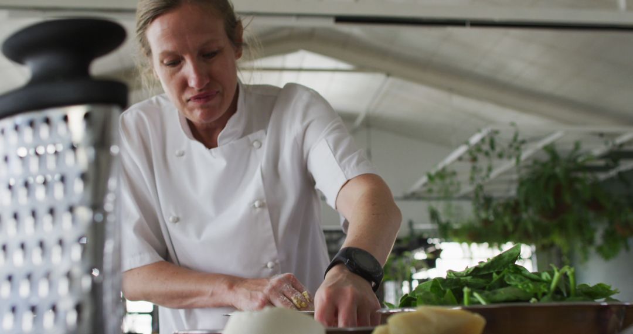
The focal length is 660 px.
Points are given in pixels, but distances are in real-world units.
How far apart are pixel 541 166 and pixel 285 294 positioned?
22.7ft

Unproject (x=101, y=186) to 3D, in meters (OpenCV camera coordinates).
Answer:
(-0.16, 0.01, 0.48)

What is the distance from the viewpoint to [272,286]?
1196 millimetres

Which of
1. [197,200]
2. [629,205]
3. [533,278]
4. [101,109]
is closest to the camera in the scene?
[101,109]

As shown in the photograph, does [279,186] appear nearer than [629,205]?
Yes

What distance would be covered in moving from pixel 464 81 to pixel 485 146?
105cm

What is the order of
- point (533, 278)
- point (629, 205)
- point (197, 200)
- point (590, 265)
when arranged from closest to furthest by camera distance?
point (533, 278)
point (197, 200)
point (629, 205)
point (590, 265)

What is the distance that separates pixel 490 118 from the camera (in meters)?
11.7

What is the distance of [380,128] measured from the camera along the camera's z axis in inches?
626

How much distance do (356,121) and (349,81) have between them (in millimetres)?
2963

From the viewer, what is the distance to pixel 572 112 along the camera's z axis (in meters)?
9.62

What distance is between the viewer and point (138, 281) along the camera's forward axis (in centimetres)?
149

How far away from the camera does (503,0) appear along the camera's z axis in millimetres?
6793

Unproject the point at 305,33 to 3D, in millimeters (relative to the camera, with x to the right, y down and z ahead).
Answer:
(-169, -1978, 9750)

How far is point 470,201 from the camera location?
16281 mm

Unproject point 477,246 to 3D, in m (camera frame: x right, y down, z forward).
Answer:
(2.41, 1.20, 9.87)

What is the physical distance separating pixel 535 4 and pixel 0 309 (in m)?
6.96

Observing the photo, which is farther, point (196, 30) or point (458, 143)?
point (458, 143)

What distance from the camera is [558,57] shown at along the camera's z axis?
833 centimetres

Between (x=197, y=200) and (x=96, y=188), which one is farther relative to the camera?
(x=197, y=200)

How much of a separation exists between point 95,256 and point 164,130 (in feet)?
4.24

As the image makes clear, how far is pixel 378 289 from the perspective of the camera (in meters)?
1.03

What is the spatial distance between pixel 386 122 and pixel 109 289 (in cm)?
1472
